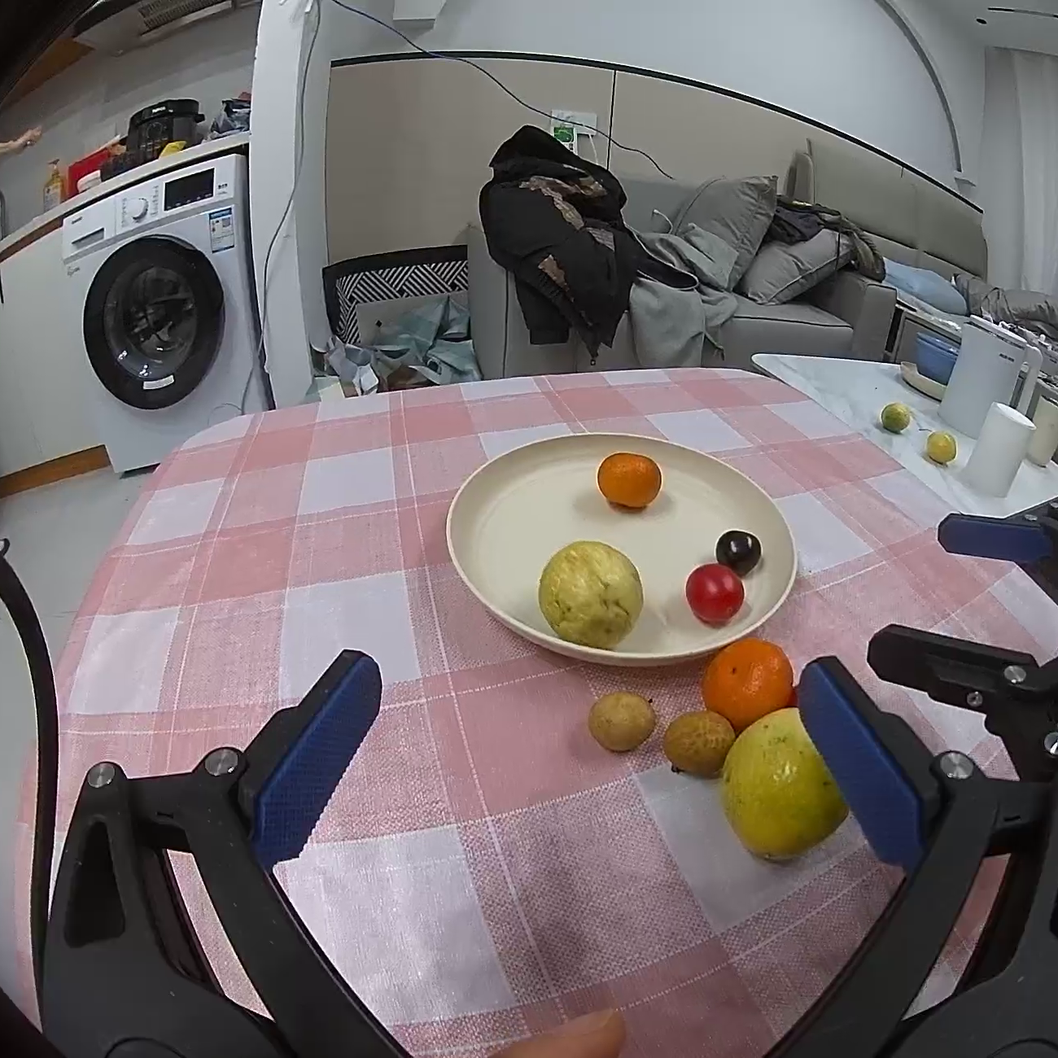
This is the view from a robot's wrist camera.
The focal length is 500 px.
If the camera may only move in a straight line, which of the red tomato at pixel (716, 592) or the big yellow-green fruit at pixel (780, 791) is the longer trip to bump?
[1] the big yellow-green fruit [2] the red tomato
[2] the red tomato
If this photo were printed on thin paper, held up to a light and viewed from the back, on which side would the knobbly yellow fruit at pixel (698, 740) be: right or left?
[1] right [2] left
[2] left
Relative to the knobbly yellow fruit at pixel (698, 740), is steering to the right a move away from or toward it?
[1] away from [2] toward
[2] toward
